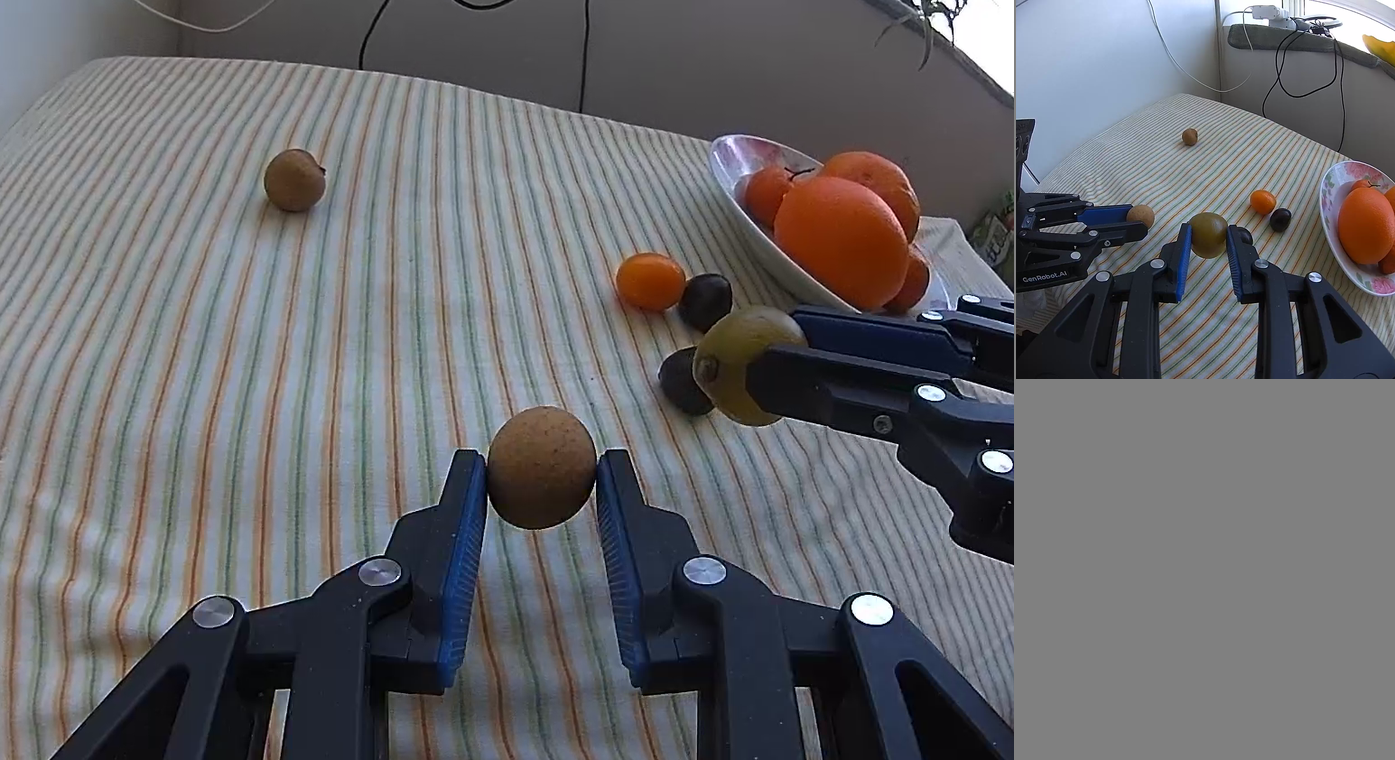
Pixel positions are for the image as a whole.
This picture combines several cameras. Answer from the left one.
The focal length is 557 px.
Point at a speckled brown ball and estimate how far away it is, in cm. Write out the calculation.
Position in the image: (543, 465)
Edge pixels: (542, 407), (542, 529)
Size in the image = 529 - 407 = 122 px
Actual size ≈ 2.8 cm
Distance from the camera = focal length * actual size / size in the image = 557 * 2.8 / 122 = 12.8 cm
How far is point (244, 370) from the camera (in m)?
0.154
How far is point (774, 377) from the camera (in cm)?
13.2
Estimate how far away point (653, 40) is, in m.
0.500
